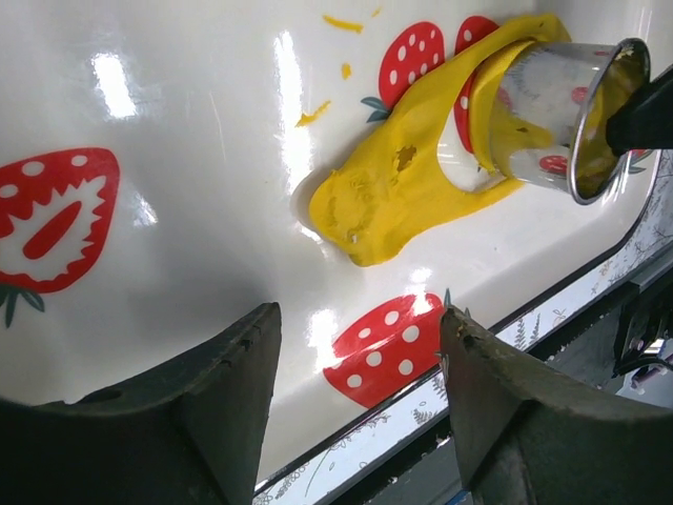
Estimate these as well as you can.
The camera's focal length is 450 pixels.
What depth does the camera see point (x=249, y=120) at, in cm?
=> About 13.0 cm
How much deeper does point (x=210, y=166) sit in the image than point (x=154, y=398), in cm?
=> About 5.2 cm
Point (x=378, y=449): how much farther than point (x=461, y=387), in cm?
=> About 11.0 cm
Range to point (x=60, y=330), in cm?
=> About 11.8 cm
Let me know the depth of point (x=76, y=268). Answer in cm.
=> About 11.6 cm
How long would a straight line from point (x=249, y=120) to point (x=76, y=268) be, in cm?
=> About 5.9 cm
